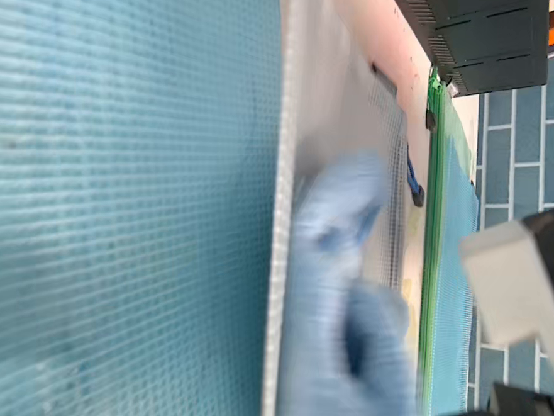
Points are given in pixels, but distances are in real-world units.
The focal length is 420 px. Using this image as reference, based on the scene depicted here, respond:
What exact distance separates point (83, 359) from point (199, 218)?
46 mm

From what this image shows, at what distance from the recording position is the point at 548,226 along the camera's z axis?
11.8cm

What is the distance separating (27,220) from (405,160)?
281mm

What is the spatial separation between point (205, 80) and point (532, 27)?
0.312 metres

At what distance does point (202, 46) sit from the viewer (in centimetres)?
12.2

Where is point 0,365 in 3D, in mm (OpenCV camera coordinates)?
(-53, 28, 80)

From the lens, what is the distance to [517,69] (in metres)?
0.402

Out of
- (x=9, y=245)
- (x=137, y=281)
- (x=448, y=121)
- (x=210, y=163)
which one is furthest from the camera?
(x=448, y=121)

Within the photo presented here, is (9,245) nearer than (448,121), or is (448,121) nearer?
(9,245)

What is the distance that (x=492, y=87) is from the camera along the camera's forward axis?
0.445m

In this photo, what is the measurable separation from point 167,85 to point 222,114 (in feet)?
0.077

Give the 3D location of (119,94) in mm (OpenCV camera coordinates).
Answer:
(-37, -25, 98)

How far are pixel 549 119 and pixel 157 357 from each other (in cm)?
75.0

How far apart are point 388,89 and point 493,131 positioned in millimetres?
527

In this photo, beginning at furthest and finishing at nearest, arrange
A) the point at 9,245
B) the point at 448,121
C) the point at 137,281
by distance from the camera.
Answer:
1. the point at 448,121
2. the point at 137,281
3. the point at 9,245

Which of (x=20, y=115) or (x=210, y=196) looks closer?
(x=20, y=115)

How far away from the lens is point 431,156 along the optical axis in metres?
0.389

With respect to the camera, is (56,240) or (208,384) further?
(208,384)

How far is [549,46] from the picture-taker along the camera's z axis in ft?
1.245

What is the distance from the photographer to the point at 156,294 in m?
0.111

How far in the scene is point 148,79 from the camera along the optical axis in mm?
105

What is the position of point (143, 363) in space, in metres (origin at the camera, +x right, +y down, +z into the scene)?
(-0.035, 0.038, 0.109)

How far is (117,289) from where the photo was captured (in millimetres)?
101
